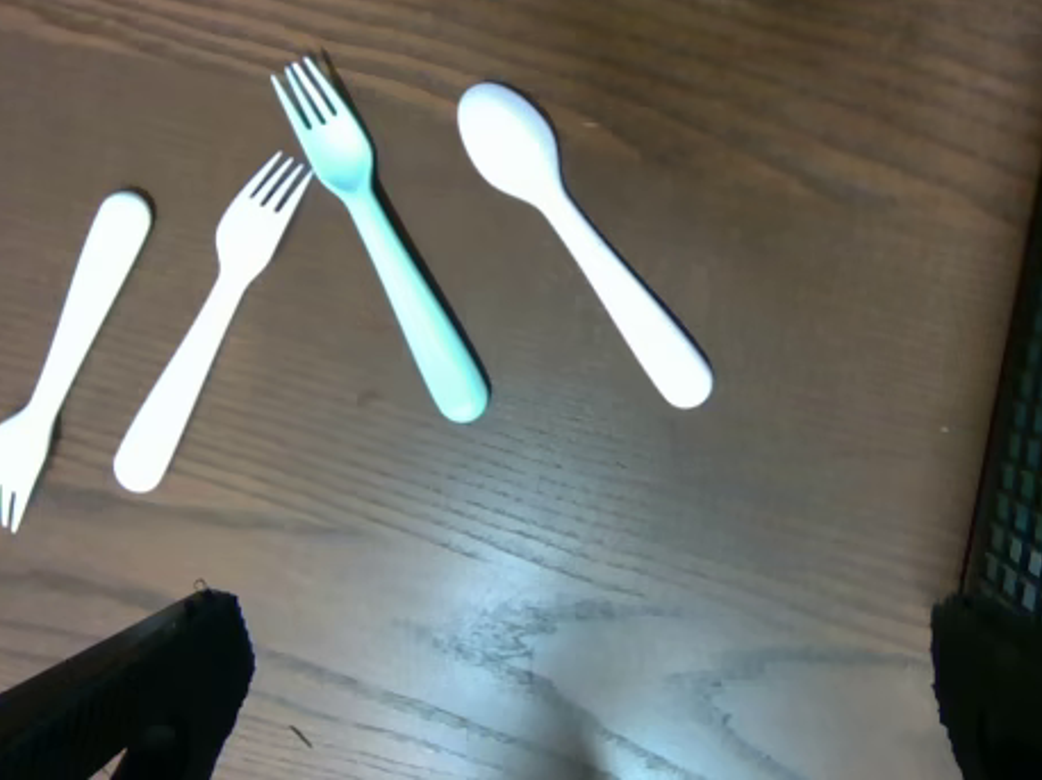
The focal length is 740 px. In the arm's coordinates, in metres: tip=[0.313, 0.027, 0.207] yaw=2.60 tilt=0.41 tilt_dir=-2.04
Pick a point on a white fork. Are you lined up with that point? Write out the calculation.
White fork: pixel (260, 212)
Spot straight below the gripper: (594, 427)
Error right in the image ≈ -0.142 m
Error up in the image ≈ 0.088 m
Image right, in the arm's axes = (cos(yaw), sin(yaw)) = (cos(2.60), sin(2.60)) = (-0.857, 0.516)
Image up, in the arm's axes = (-sin(yaw), cos(yaw)) = (-0.516, -0.857)
Move = error right · image right + error up · image up = -0.142 · (-0.857, 0.516) + 0.088 · (-0.516, -0.857) = (0.076, -0.149) m
New position = tip + move = (0.313, 0.027) + (0.076, -0.149) = (0.389, -0.122) m
Length of the move = √(0.076² + (-0.149)²) = 0.167 m
Lined up (within 0.02 m)? 0.167 ≥ 0.02, so no
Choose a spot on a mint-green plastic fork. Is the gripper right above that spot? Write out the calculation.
Mint-green plastic fork: pixel (319, 117)
Spot straight below the gripper: (594, 427)
Error right in the image ≈ -0.115 m
Error up in the image ≈ 0.128 m
Image right, in the arm's axes = (cos(yaw), sin(yaw)) = (cos(2.60), sin(2.60)) = (-0.857, 0.516)
Image up, in the arm's axes = (-sin(yaw), cos(yaw)) = (-0.516, -0.857)
Move = error right · image right + error up · image up = -0.115 · (-0.857, 0.516) + 0.128 · (-0.516, -0.857) = (0.033, -0.169) m
New position = tip + move = (0.313, 0.027) + (0.033, -0.169) = (0.346, -0.142) m
Length of the move = √(0.033² + (-0.169)²) = 0.172 m
Lined up (within 0.02 m)? 0.172 ≥ 0.02, so no
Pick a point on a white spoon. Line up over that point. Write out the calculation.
White spoon: pixel (508, 133)
Spot straight below the gripper: (594, 427)
Error right in the image ≈ -0.037 m
Error up in the image ≈ 0.121 m
Image right, in the arm's axes = (cos(yaw), sin(yaw)) = (cos(2.60), sin(2.60)) = (-0.857, 0.516)
Image up, in the arm's axes = (-sin(yaw), cos(yaw)) = (-0.516, -0.857)
Move = error right · image right + error up · image up = -0.037 · (-0.857, 0.516) + 0.121 · (-0.516, -0.857) = (-0.031, -0.123) m
New position = tip + move = (0.313, 0.027) + (-0.031, -0.123) = (0.282, -0.096) m
Length of the move = √((-0.031)² + (-0.123)²) = 0.127 m
Lined up already (within 0.02 m)? 0.127 ≥ 0.02, so no
